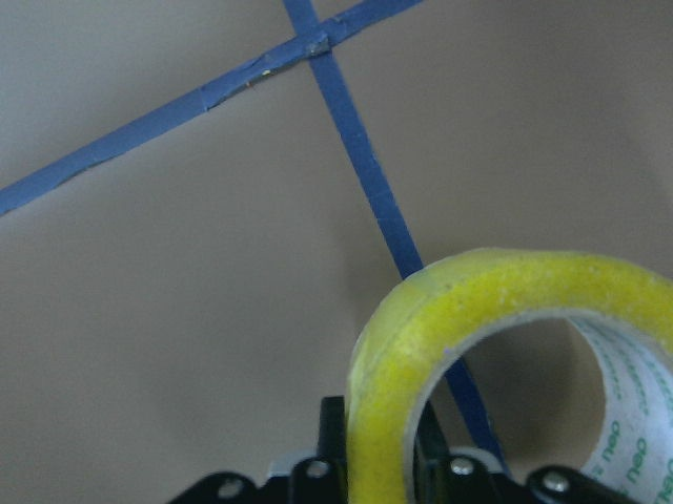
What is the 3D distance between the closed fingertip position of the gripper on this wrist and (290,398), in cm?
5.9

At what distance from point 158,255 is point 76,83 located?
7.8 centimetres

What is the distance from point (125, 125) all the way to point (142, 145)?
0.034 feet

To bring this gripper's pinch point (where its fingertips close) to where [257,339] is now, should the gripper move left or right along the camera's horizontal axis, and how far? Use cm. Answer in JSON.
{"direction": "left", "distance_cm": 4.6}

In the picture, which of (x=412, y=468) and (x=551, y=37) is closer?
(x=412, y=468)

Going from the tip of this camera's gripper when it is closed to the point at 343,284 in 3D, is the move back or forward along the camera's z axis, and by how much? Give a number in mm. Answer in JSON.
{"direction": "forward", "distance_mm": 41}

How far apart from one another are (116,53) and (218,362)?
0.135m

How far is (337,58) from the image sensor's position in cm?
19.1

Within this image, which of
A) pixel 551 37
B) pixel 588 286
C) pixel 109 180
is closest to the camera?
pixel 588 286

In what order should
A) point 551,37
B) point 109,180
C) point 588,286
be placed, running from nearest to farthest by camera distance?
point 588,286 → point 551,37 → point 109,180

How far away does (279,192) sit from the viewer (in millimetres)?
199

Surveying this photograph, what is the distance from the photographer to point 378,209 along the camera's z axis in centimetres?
19.6

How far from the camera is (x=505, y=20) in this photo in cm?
18.4

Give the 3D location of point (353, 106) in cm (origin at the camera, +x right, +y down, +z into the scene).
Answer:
(0.6, -5.7, 19.2)

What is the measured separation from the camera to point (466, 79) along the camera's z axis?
188 millimetres

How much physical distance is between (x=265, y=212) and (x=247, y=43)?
0.220 ft

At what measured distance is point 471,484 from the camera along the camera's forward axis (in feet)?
0.349

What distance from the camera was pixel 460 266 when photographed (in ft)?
0.505

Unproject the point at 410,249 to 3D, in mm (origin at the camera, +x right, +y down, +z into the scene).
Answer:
(29, -1, 197)

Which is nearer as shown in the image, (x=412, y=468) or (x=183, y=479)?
(x=412, y=468)

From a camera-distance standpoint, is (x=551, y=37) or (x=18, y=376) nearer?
(x=551, y=37)

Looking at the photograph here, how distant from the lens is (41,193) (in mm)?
209

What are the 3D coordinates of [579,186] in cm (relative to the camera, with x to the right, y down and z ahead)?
(9.3, -2.5, 18.8)

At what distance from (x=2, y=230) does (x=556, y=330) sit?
238mm

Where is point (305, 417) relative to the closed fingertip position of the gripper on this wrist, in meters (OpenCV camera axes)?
(-0.026, 0.013, 0.050)

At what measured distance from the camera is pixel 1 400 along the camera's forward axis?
0.731 feet

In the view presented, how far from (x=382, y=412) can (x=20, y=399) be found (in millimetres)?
185
